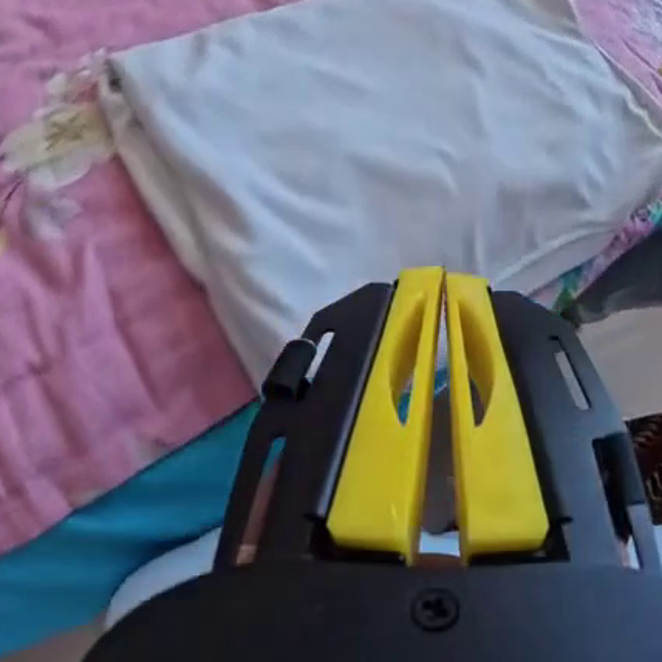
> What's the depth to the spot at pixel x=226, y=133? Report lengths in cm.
30.1 cm.
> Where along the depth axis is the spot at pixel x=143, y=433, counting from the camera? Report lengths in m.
0.262 m.
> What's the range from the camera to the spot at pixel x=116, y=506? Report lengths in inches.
10.2 in.
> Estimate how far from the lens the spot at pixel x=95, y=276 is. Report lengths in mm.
274 mm.
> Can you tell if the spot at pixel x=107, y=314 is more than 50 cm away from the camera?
Nope.
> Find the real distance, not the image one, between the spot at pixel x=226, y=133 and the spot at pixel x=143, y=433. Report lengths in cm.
20.9 cm.
